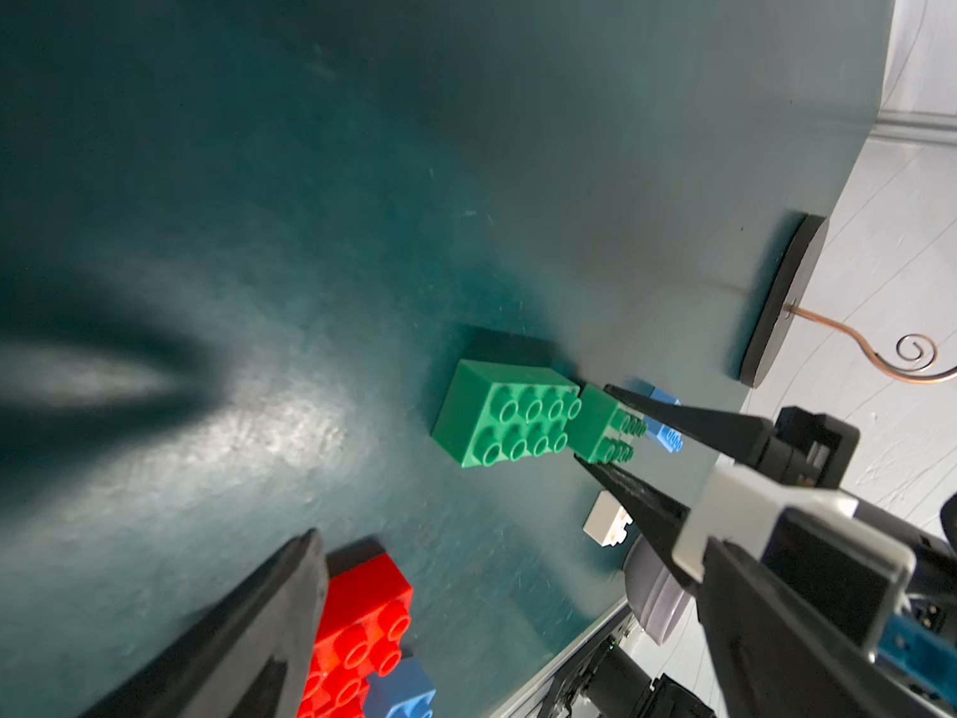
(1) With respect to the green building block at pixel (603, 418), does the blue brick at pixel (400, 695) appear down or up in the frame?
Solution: down
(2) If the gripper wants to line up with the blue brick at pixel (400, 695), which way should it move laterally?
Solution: left
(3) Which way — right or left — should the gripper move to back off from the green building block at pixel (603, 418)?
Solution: left
